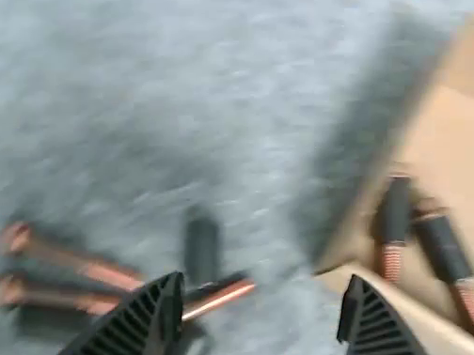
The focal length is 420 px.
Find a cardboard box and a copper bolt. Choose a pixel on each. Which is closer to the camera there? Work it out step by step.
Cardboard box: pixel (454, 144), depth ≈ 23.6 cm
Copper bolt: pixel (17, 238), depth ≈ 20.9 cm
Comparison: 20.9 < 23.6
Closer to the camera: copper bolt
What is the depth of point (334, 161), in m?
0.23
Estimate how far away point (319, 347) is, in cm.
21.0
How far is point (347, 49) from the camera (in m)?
0.25
